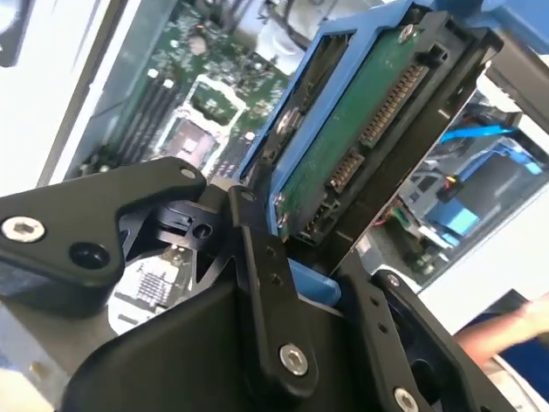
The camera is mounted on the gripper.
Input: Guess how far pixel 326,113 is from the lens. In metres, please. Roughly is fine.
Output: 0.12 m
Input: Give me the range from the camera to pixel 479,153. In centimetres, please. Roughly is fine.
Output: 38 cm
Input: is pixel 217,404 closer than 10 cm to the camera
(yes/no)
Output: Yes
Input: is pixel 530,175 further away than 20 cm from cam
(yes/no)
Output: Yes
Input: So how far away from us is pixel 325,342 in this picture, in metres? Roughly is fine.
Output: 0.09 m
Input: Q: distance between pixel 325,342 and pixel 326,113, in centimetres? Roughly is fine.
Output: 8 cm
